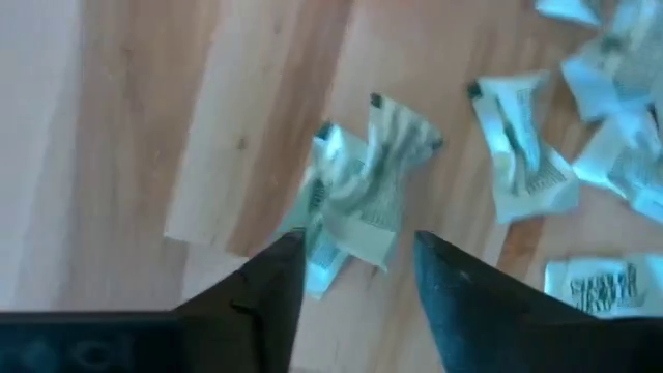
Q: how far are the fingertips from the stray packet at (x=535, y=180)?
Around 78 mm to the stray packet at (x=535, y=180).
